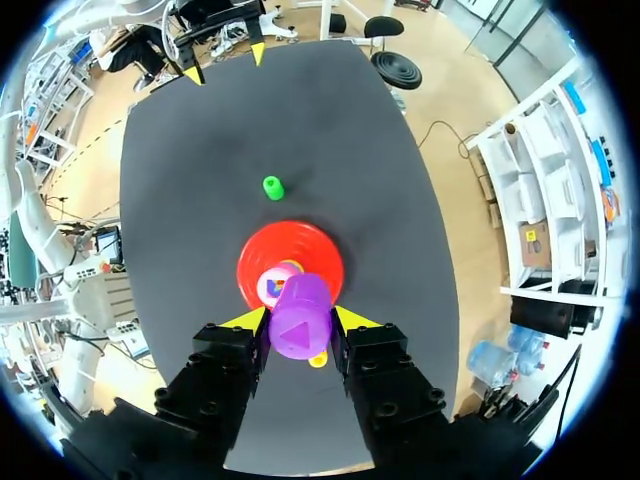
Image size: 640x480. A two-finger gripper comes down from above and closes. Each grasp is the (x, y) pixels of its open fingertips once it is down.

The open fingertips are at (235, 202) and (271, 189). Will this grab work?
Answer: No

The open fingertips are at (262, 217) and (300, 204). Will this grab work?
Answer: No

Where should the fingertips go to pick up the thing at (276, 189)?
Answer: [[262, 196], [287, 183]]

